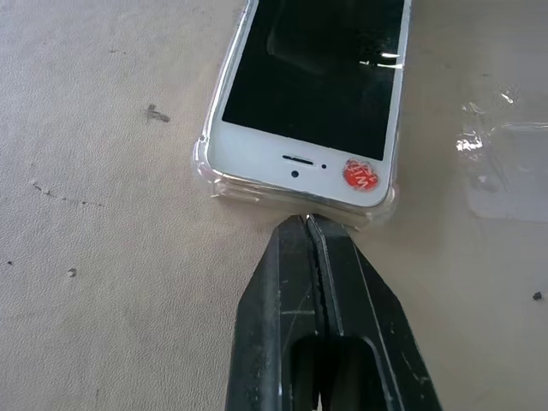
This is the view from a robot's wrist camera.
<question>If I'm looking through this camera, how far away is the small red sticker at (361, 175)? I need it in cm.</question>
<answer>10.2 cm.</answer>
<question>Where along the depth axis is pixel (530, 170), counting from the camera? I need it in cm.</question>
<answer>12.7 cm.</answer>
<question>distance the small red sticker at (361, 175) and pixel (530, 170)
I need it in cm.</question>
<answer>7.5 cm.</answer>
